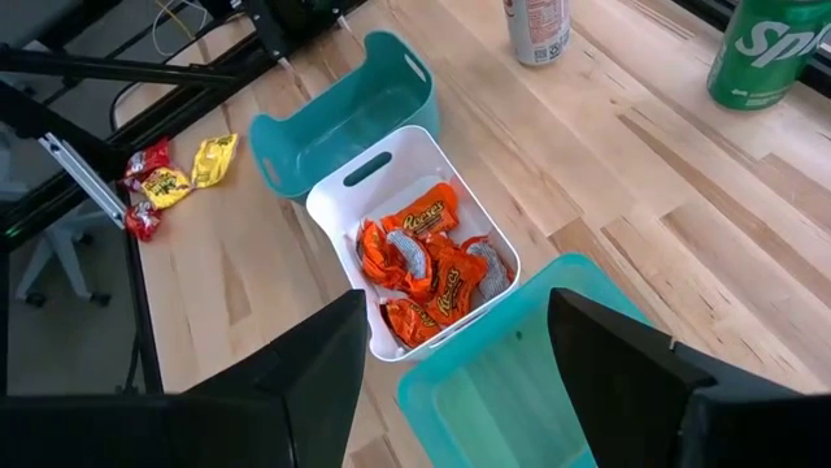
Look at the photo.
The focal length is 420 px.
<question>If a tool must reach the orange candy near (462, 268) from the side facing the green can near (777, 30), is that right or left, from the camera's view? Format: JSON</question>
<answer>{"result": "right"}</answer>
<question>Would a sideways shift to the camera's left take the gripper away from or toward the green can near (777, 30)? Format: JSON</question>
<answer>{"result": "away from"}</answer>
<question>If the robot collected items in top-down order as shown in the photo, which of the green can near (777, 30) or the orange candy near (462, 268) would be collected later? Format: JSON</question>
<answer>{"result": "the orange candy"}</answer>
